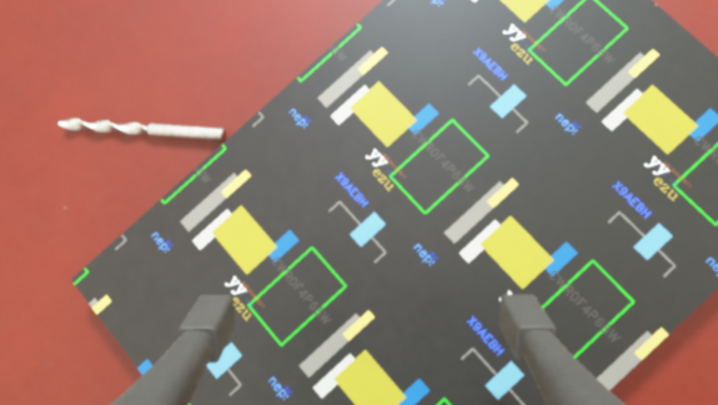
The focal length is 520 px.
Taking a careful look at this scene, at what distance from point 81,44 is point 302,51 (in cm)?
10.6

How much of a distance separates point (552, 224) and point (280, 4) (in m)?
0.153

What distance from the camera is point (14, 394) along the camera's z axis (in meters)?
0.225

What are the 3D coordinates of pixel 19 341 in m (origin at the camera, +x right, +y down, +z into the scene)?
(-0.147, 0.060, 0.228)

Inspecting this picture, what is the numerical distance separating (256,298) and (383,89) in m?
0.096

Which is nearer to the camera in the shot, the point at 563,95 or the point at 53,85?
the point at 563,95

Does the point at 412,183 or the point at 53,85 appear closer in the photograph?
the point at 412,183

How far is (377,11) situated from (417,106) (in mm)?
44

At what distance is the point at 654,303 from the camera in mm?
186

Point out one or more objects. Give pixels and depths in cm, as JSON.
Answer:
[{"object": "book", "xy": [452, 209], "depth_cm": 19.9}]

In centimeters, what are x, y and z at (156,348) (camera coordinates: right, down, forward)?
(-7.8, 5.6, 20.4)

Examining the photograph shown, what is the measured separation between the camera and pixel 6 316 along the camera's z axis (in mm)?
231

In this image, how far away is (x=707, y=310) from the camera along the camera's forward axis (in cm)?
19.9

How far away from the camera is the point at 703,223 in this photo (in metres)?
0.188

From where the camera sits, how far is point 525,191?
0.197 meters

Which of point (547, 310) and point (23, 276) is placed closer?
point (547, 310)

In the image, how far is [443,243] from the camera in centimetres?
19.7

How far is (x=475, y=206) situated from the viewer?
19.8 centimetres
